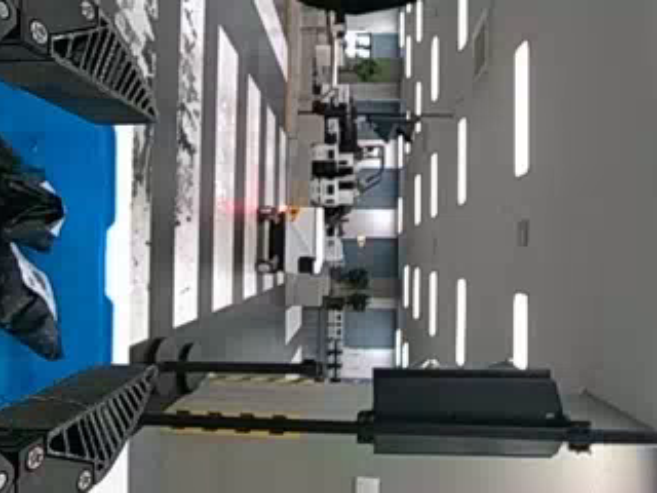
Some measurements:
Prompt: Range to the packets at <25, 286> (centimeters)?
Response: Depth: 36.2 centimeters.

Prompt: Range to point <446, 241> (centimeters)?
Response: Depth: 783.7 centimeters.

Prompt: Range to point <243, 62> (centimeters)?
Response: Depth: 414.3 centimeters.

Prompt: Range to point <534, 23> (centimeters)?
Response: Depth: 422.3 centimeters.

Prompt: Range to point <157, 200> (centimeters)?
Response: Depth: 239.5 centimeters.

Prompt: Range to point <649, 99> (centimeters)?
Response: Depth: 251.8 centimeters.

